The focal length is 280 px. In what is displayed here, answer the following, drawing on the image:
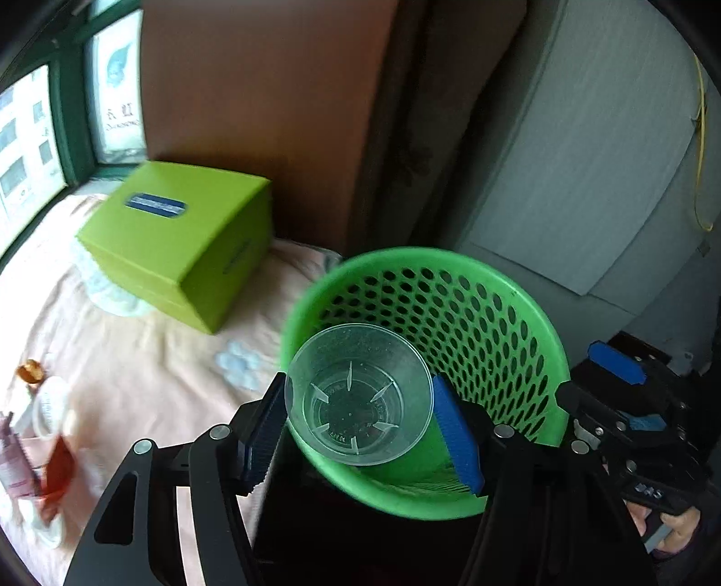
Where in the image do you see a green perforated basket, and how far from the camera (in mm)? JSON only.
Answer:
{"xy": [496, 289], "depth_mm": 296}

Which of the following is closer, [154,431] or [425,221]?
[154,431]

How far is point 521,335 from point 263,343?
0.904 feet

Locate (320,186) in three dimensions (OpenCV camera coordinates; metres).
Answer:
(-0.041, -0.113, 0.277)

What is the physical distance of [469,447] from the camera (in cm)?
7.0

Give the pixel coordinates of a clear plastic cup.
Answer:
[356, 394]

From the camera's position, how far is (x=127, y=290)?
0.25 meters

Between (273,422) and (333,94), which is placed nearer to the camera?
(273,422)

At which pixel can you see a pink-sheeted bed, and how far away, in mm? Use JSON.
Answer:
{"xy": [134, 371], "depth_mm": 198}

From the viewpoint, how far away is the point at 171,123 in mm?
231

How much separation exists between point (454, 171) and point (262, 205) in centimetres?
54.7

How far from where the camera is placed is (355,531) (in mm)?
321

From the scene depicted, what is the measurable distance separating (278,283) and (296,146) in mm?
145

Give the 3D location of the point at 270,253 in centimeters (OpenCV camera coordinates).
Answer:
(-10.4, -4.7, 31.2)

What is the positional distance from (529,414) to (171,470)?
0.30 m

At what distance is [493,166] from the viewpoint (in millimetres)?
429

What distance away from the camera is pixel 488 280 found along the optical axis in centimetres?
29.9

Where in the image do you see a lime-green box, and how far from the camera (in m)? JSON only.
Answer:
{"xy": [179, 244], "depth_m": 0.190}

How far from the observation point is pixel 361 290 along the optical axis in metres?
0.31

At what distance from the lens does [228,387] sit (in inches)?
8.38

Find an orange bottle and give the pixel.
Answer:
[47, 457]

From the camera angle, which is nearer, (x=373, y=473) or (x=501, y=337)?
(x=501, y=337)
